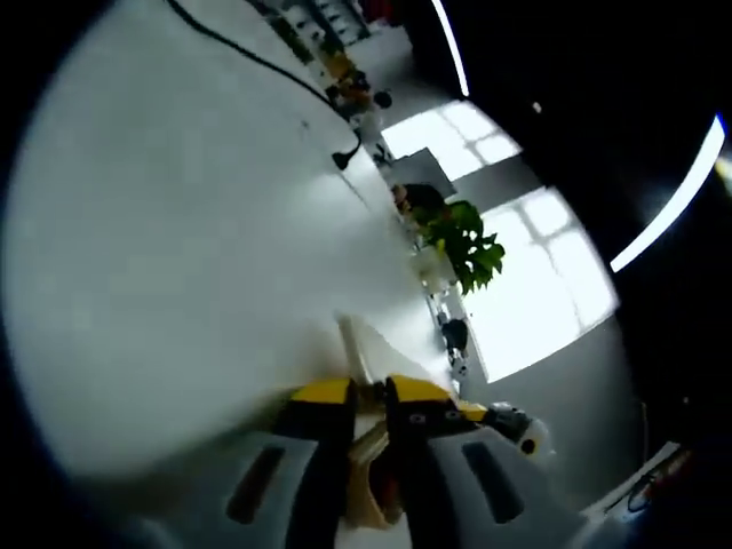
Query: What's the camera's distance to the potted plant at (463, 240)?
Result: About 90.0 centimetres
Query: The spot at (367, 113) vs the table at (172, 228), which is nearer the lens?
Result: The table at (172, 228)
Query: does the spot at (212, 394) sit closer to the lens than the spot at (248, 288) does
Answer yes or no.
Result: Yes
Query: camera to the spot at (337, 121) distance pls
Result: About 65.6 centimetres
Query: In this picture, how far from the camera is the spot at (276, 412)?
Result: About 8.6 centimetres
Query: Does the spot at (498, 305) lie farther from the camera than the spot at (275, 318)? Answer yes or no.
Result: Yes
